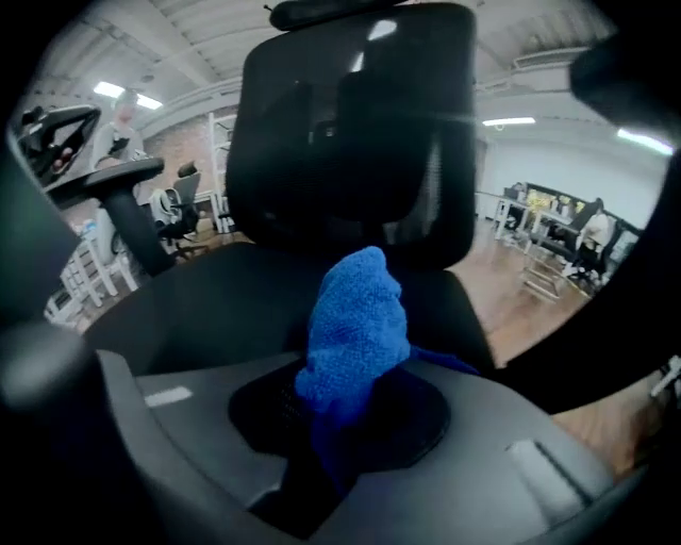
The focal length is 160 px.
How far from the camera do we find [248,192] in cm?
26.8

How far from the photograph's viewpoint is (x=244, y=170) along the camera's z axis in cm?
24.7

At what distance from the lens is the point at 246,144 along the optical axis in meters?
0.223

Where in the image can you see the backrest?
(351, 129)

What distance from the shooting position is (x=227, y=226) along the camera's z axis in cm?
214.8

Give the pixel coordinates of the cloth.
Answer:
[353,325]

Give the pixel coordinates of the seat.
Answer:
[213,297]
